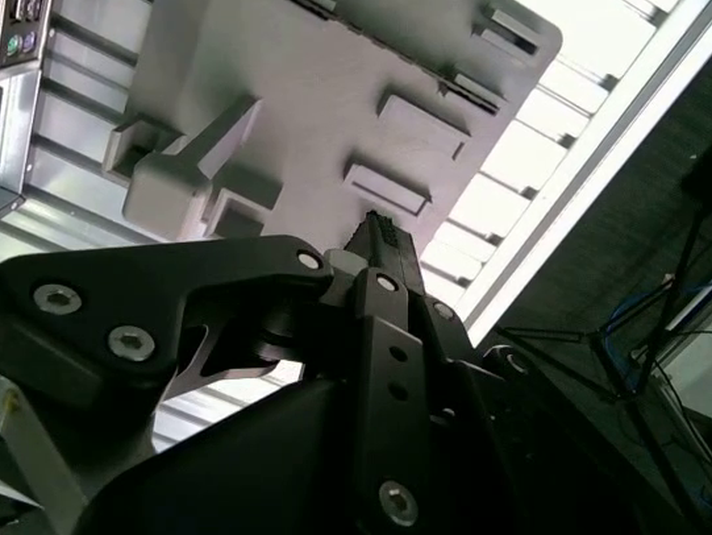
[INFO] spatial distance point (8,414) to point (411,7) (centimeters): 28.7
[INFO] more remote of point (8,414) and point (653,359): point (653,359)
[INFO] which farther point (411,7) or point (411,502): point (411,7)
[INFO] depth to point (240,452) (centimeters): 6.7
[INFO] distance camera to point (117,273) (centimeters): 8.5
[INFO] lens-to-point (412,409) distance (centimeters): 8.2
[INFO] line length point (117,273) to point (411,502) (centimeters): 5.8
